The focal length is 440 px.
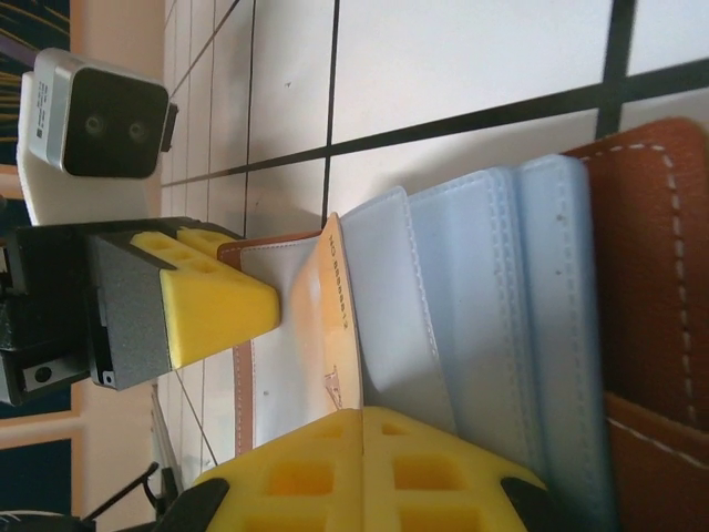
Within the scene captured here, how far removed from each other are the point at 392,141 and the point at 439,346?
6.3 cm

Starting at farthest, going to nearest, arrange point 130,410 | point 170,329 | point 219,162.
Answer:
point 130,410 → point 219,162 → point 170,329

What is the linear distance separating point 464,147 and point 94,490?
31.93 inches

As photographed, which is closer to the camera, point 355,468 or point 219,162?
point 355,468

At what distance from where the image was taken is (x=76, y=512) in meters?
0.668

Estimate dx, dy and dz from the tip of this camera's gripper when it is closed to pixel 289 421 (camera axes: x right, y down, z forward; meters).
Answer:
(-0.024, 0.018, 0.057)

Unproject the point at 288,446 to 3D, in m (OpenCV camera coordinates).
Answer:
(-0.011, 0.030, 0.074)

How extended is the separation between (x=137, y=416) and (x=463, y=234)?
2.459ft

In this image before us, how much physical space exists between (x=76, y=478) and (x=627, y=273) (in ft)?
2.688

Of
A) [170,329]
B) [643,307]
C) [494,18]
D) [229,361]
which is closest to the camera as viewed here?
[643,307]

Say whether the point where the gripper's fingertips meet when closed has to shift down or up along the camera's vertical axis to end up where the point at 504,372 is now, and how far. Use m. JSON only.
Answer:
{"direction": "up", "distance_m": 0.018}

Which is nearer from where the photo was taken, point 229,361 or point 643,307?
point 643,307

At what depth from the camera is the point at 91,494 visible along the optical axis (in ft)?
2.215

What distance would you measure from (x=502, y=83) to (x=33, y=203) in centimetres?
19.0

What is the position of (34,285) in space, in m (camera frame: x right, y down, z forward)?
(-0.116, 0.005, 0.158)

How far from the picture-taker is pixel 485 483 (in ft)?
0.202

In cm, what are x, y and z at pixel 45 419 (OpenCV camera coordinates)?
(-44.4, 21.4, 62.5)

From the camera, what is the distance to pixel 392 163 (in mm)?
119

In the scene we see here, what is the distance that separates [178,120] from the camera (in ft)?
1.478

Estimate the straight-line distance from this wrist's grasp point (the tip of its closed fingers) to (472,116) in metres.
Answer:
0.071

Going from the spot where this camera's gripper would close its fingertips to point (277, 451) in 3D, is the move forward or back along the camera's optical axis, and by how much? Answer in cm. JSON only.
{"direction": "back", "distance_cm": 2.1}

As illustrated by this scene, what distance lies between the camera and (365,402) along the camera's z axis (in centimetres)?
9.9

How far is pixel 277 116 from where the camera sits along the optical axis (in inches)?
7.79

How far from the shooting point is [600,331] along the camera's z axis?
2.43 inches

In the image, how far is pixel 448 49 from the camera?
0.328ft

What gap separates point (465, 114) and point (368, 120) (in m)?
0.041
